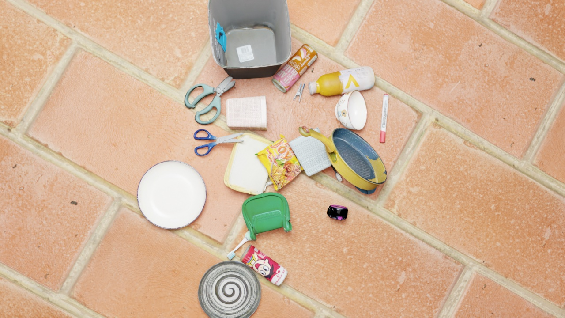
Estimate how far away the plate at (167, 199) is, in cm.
114.5
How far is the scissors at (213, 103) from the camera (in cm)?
114.2
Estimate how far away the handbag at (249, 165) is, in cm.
116.2
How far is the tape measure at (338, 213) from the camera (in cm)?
116.5
